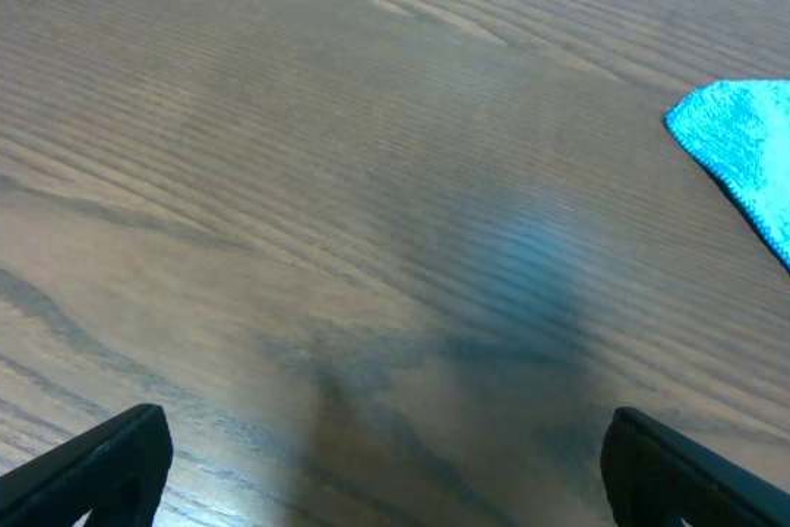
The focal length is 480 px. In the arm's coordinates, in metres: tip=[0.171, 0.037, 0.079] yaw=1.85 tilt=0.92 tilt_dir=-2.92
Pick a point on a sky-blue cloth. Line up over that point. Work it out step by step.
Sky-blue cloth: pixel (761, 129)
Spot straight below the gripper: (359, 463)
Offset right in the picture: about 0.222 m
Offset up in the picture: about 0.178 m
Picture right, in the arm's axes = (cos(yaw), sin(yaw)) = (cos(1.85), sin(1.85)) = (-0.276, 0.961)
Picture up, in the arm's axes = (-sin(yaw), cos(yaw)) = (-0.961, -0.276)
Move = offset right * picture right + offset up * picture up = 0.222 * (-0.276, 0.961) + 0.178 * (-0.961, -0.276) = (-0.232, 0.164) m
Goal = tip + move = (0.171, 0.037) + (-0.232, 0.164) = (-0.061, 0.201) m
Distance to move = sqrt((-0.232)^2 + 0.164^2) = 0.284 m
Lined up before the move (within 0.02 m)? 0.284 >= 0.02, so no
